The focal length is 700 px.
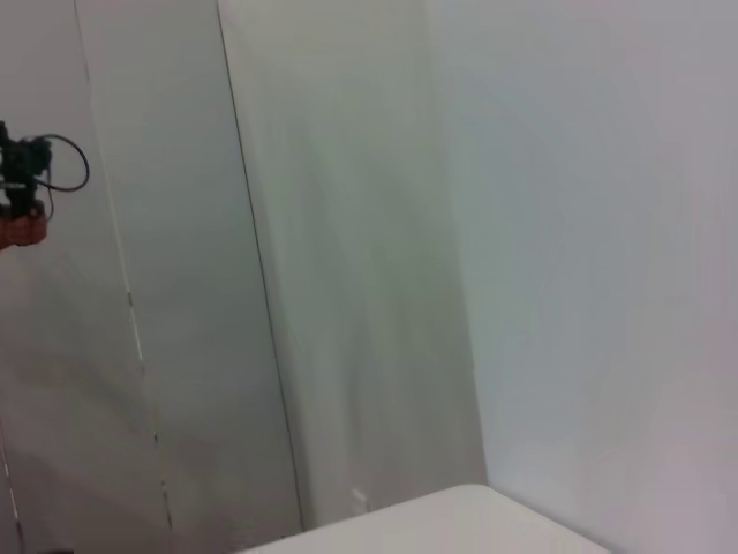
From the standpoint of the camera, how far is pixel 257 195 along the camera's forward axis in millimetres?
2091

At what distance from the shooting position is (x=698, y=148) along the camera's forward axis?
499 mm

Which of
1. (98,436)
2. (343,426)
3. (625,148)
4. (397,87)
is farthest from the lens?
(98,436)

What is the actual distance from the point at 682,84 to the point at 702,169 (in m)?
0.06

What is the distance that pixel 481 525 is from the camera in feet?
2.41

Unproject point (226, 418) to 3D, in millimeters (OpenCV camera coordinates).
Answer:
(-447, 415, 2086)

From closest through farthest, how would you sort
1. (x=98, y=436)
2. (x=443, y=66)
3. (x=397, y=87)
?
1. (x=443, y=66)
2. (x=397, y=87)
3. (x=98, y=436)

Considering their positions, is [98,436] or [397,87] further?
[98,436]

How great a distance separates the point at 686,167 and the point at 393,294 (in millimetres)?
818

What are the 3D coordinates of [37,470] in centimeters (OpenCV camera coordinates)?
(-92.4, 52.2, 192.1)

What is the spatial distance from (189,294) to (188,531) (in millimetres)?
687

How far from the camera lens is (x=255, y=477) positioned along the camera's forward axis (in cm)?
210.5

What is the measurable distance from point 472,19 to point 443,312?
51.3 cm

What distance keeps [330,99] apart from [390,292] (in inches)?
18.12

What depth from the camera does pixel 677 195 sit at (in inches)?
20.62

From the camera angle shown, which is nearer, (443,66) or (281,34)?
(443,66)

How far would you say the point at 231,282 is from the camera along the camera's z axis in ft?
6.97

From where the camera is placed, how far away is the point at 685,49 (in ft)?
1.63

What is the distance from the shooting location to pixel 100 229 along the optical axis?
202.3 centimetres

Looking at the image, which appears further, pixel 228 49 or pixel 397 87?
pixel 228 49

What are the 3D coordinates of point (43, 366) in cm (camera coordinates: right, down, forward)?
(-91.7, 24.1, 193.9)

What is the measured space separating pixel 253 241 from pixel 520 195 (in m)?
1.55

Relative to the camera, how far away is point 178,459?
204.2 cm
